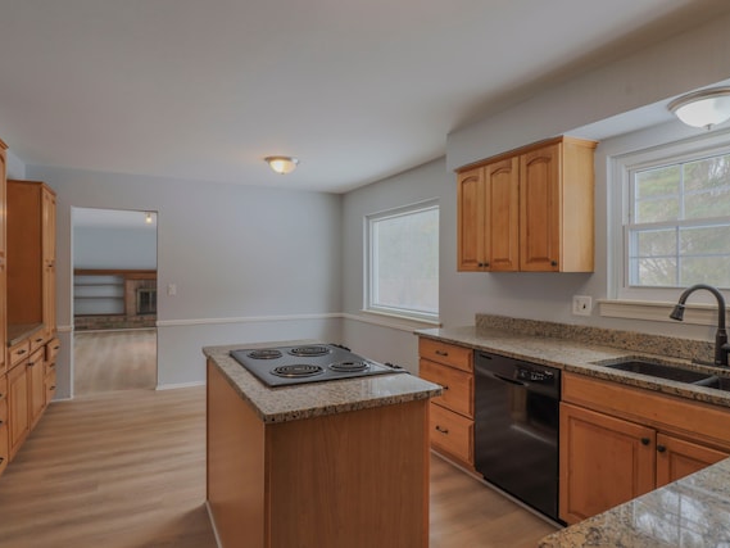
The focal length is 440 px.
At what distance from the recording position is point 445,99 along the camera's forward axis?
105 inches

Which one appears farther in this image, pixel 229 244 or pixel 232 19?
pixel 229 244

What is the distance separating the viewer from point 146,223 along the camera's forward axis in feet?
29.4

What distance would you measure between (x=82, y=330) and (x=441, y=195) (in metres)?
8.72

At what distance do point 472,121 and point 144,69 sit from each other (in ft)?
6.76

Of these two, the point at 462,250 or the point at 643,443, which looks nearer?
the point at 643,443

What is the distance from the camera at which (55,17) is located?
1792 millimetres

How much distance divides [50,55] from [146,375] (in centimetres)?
429

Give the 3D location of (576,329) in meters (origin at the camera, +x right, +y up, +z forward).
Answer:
(1.33, -0.35, 2.76)

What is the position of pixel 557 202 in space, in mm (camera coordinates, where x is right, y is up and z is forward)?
(1117, 418, 2553)

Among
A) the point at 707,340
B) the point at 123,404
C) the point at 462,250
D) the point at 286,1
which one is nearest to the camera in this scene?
the point at 286,1

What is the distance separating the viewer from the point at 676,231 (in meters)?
2.40

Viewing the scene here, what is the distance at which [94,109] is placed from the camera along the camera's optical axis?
9.26ft

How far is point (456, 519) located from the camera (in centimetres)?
236

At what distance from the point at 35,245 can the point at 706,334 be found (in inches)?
187

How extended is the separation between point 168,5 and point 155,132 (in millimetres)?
1758

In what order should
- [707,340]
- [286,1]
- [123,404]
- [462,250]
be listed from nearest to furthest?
[286,1] → [707,340] → [462,250] → [123,404]

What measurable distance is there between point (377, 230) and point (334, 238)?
726 mm

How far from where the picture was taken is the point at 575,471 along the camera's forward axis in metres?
2.11

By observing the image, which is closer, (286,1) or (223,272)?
(286,1)

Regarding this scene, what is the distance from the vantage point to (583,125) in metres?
2.36

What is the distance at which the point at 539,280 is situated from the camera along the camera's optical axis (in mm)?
3028

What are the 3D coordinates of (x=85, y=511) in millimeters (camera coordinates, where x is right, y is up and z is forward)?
(-1572, -1333, 2430)
